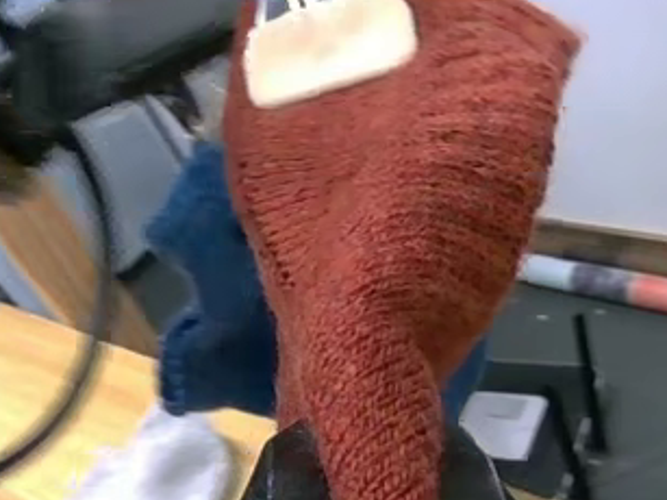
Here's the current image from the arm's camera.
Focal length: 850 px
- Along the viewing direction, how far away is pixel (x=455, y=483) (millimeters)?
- approximately 73 mm
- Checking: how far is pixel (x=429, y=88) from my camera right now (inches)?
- approximately 4.4 in
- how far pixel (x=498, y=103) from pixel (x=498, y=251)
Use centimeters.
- approximately 1.9 cm
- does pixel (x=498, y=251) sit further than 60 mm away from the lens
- yes
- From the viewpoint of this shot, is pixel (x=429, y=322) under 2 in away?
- no
